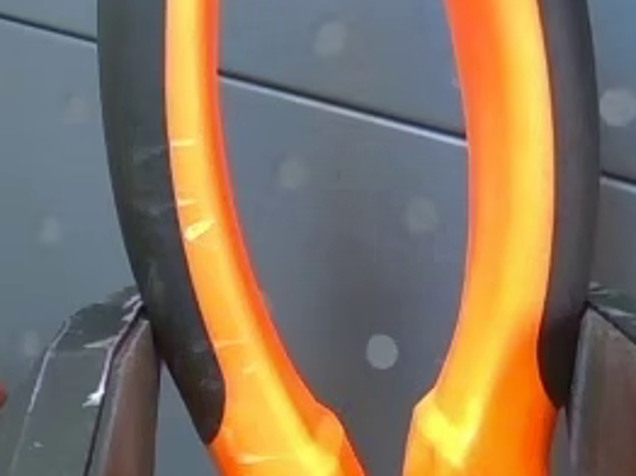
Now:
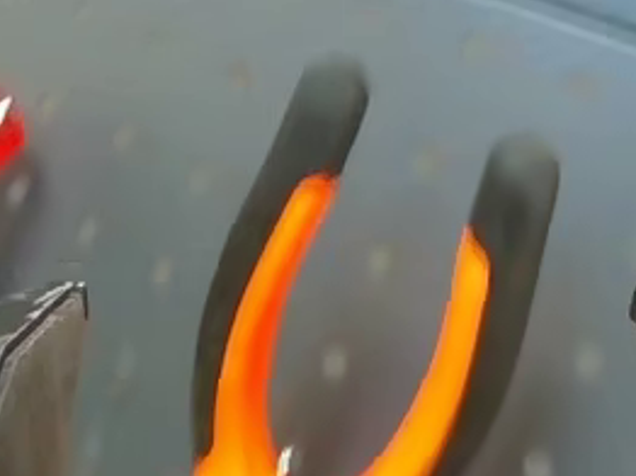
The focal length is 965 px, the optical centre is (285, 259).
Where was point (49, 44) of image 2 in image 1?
[17, 268]
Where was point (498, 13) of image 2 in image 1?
hidden
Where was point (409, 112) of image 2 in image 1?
hidden
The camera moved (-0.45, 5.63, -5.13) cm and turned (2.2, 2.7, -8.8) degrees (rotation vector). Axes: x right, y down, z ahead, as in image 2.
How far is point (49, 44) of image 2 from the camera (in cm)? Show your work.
In image 1: (17, 268)
Lens distortion: small
With the camera's turn undone = (17, 268) rotated by (-2.2, -2.7, 8.8) degrees = (-34, 260)
Parallax in y = 260 - 44 = 216 px
Pixels from centre = 260 - 259 = 1 px
Depth = (focal length * move down - pixels from centre * move ahead) / parallax = (965 * 5.63 - 1 * (-5.13)) / 216 = (5432.95 - (-5.13)) / 216 = 5438.08 / 216 = 25.2 cm
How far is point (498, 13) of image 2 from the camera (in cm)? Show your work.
In image 1: hidden, so can't triangulate
Depth by eye ~ 20.3 cm
